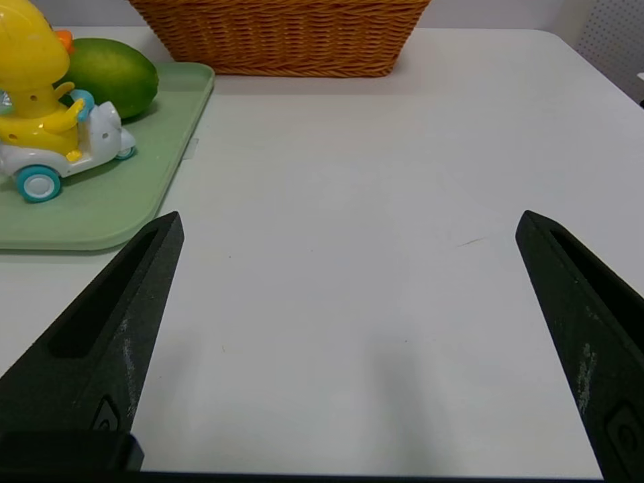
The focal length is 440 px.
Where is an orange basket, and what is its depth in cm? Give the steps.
Pixel: (255, 37)
Endpoints: (159, 38), (406, 38)
Span in pixels = 406 - 159 = 247 px
Actual span ~ 24.0 cm
Distance = focal length * actual span / span in pixels = 440 * 24.0 / 247 = 42.8 cm
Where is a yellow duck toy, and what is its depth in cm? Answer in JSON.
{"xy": [13, 51], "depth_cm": 23.5}
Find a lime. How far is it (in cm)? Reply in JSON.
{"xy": [111, 71], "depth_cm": 33.2}
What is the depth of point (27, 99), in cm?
25.7
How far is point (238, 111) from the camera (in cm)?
39.2
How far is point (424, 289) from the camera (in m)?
0.232
